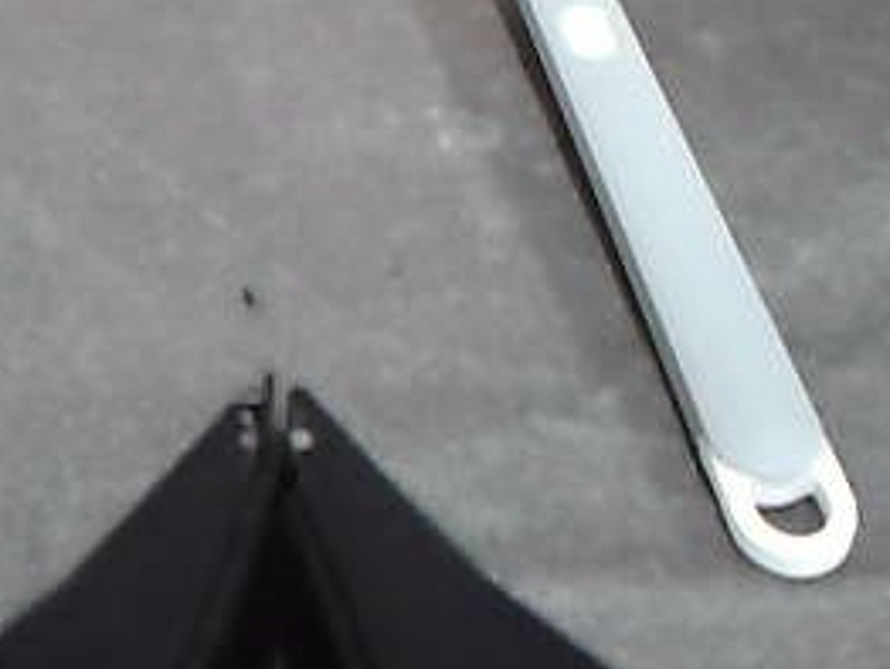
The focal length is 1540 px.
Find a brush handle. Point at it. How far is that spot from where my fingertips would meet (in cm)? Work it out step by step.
Where the fingertips would meet: at (273, 442), depth ~ 13.3 cm
Brush handle: at (742, 399), depth ~ 24.8 cm
Ahead = object depth - fingertip depth = 24.8 - 13.3 = 11.5 cm
Right of the fingertips ~ 7.5 cm
Down from the fingertips ~ 1.6 cm
Distance = sqrt(ahead**2 + right**2 + down**2) = sqrt(11.5**2 + 7.5**2 + 1.6**2) = 13.8 cm
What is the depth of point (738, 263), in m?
0.271
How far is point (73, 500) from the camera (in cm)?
24.7
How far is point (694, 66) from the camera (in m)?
0.344
